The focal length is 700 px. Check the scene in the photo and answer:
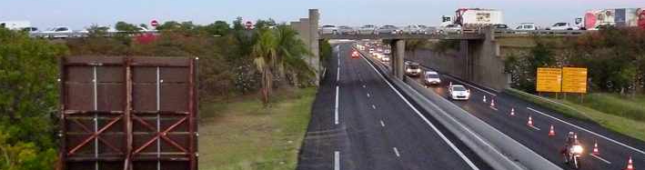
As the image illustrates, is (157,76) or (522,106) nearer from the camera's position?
(157,76)

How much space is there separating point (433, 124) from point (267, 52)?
19.5 m

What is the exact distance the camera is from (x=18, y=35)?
27.0 metres

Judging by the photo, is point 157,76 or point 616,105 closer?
point 157,76

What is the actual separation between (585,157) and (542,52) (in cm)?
4076

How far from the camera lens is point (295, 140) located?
33.3 m

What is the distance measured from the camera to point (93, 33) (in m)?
61.9

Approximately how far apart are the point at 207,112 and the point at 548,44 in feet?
141

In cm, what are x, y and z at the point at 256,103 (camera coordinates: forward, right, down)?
(5608, -518, 144)

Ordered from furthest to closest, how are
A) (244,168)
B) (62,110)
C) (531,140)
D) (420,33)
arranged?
(420,33) → (531,140) → (244,168) → (62,110)

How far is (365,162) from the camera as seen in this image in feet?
86.9

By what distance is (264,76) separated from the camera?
175 feet

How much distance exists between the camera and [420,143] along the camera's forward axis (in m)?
31.0

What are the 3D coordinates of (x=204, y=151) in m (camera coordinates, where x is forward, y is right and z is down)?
(30.84, -5.12, 2.88)

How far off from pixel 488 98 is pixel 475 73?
2322 centimetres

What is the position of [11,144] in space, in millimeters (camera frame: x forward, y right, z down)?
(24658, -10591, 2013)

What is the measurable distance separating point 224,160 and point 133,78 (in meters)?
13.5

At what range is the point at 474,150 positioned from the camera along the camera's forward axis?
27.9 m

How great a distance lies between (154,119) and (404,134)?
821 inches

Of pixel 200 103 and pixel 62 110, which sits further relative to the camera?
pixel 200 103

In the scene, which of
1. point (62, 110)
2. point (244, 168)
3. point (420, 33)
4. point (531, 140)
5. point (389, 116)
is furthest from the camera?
point (420, 33)

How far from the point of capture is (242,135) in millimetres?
36581

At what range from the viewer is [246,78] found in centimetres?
6226
